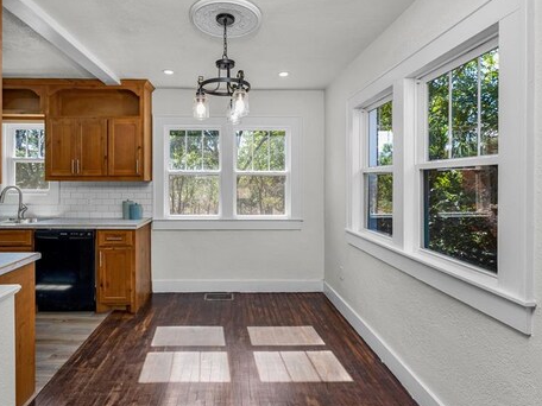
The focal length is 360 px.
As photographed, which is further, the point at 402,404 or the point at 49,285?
the point at 49,285

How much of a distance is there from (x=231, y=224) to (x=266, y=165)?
87cm

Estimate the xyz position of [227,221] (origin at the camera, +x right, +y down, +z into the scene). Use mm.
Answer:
(-553, 225, 4387)

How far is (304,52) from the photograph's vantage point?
3.16 meters

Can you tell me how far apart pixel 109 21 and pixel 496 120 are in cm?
245

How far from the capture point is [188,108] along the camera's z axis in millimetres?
4230

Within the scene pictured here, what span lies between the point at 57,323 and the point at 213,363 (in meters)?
1.72

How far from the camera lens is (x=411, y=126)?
249cm

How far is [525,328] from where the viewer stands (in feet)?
5.04

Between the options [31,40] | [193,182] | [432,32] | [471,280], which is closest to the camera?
[471,280]

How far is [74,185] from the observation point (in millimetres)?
4089

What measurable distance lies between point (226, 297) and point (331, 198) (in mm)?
1690

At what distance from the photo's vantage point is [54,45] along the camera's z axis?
268cm

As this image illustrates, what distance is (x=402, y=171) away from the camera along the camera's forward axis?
254cm

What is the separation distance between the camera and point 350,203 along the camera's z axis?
11.8 ft

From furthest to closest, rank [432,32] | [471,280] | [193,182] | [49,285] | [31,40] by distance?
[193,182], [49,285], [31,40], [432,32], [471,280]

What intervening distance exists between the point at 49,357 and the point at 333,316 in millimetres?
2595

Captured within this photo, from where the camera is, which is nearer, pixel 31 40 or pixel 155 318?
pixel 31 40

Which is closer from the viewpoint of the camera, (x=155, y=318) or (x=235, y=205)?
(x=155, y=318)

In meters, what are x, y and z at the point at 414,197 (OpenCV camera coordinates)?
(0.95, -0.04, 2.52)

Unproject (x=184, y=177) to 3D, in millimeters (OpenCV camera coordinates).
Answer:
(-1091, -323, 4351)

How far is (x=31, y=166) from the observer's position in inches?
161

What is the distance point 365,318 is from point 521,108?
218 cm
